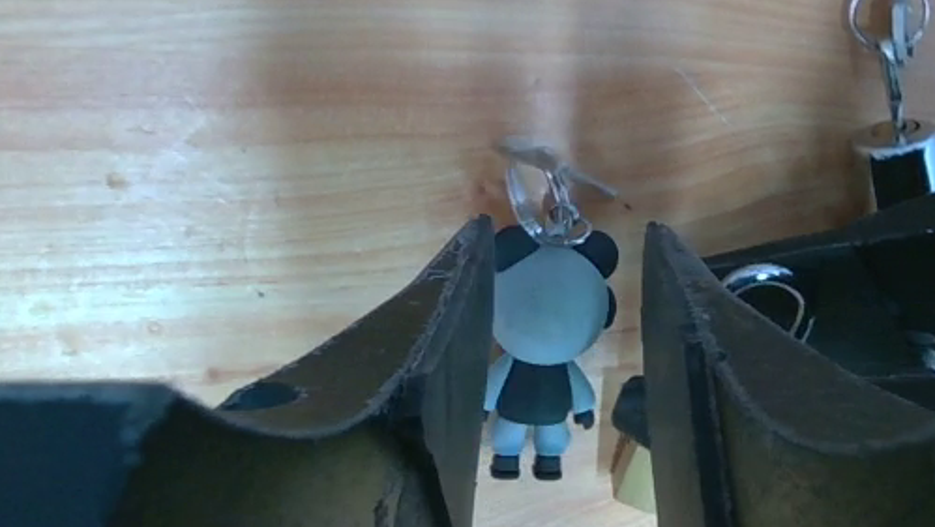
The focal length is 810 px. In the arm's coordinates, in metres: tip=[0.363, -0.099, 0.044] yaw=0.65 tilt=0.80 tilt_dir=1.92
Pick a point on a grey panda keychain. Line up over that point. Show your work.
Grey panda keychain: at (553, 250)
Spot straight below the gripper: (525, 205)
Offset right in the picture ≈ 0.004 m
Offset up in the picture ≈ -0.008 m
Picture right, in the arm's axes = (cos(yaw), sin(yaw)) = (cos(0.65), sin(0.65)) = (0.796, 0.605)
Picture up, in the arm's axes = (-sin(yaw), cos(yaw)) = (-0.605, 0.796)
Move = offset right × picture right + offset up × picture up = 0.004 × (0.796, 0.605) + (-0.008) × (-0.605, 0.796) = (0.008, -0.004) m
New position = tip + move = (0.363, -0.099) + (0.008, -0.004) = (0.371, -0.103) m
Distance to move = √(0.008² + (-0.004)²) = 0.009 m
Already lined up (within 0.02 m)? 0.009 < 0.02, so yes
